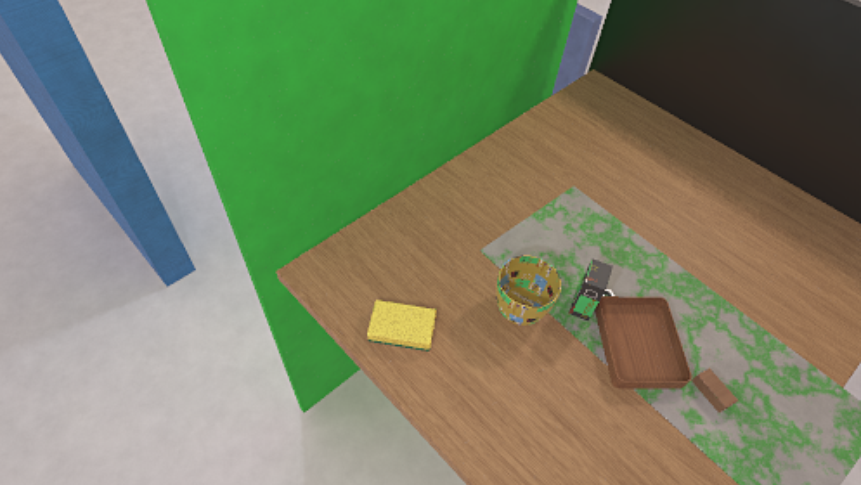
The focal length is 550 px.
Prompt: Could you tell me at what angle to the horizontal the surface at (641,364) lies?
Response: Approx. 0°.

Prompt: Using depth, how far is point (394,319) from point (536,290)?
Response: Approx. 248 mm.

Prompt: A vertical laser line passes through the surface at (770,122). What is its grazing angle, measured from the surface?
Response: Approx. 0°.

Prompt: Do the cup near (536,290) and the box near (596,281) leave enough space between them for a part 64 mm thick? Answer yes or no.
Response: No.

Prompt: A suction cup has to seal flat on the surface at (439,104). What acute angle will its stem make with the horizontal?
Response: Approx. 0°.

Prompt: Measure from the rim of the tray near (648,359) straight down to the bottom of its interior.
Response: Approx. 24 mm.

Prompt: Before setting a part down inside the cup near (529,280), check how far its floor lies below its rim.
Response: Approx. 72 mm.

